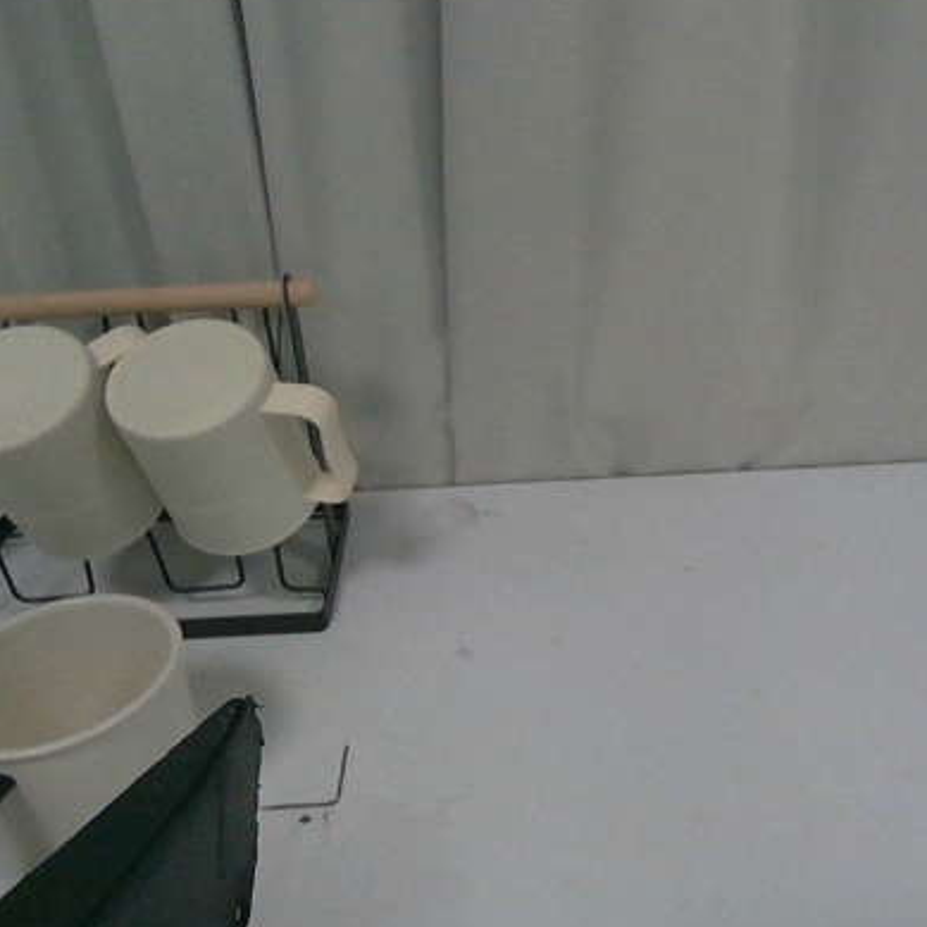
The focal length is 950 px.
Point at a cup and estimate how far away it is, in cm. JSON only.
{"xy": [206, 418], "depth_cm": 41.9}
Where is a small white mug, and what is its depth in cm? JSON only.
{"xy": [67, 699], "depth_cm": 41.9}
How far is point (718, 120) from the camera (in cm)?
50.5
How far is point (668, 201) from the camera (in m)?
0.53
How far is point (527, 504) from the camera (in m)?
0.64
